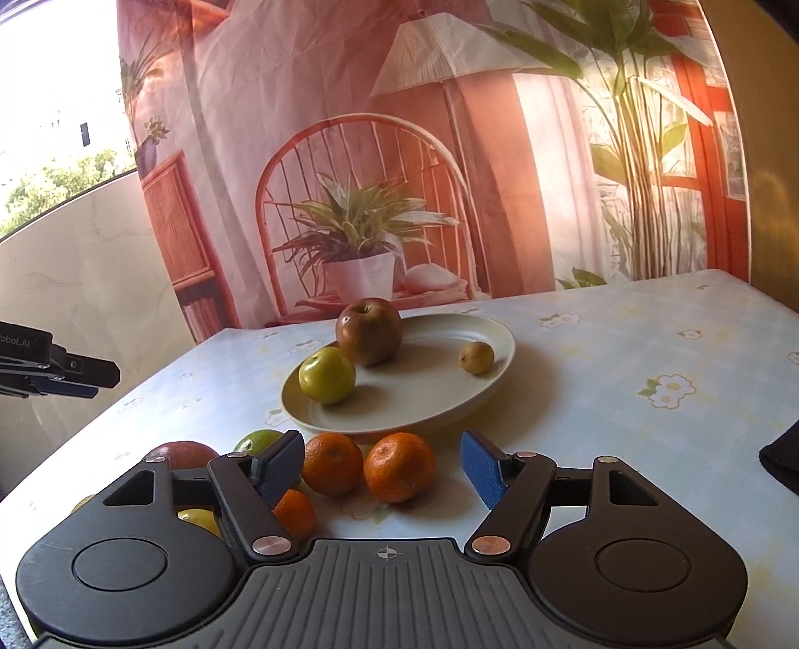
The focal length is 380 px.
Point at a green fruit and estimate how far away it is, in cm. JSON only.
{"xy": [325, 373], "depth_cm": 29.3}
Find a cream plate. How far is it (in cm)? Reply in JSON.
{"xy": [420, 391], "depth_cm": 29.3}
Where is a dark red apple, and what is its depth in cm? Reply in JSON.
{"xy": [181, 454], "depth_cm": 19.1}
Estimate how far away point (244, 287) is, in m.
0.744
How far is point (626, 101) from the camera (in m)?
0.371
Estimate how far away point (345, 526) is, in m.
0.187
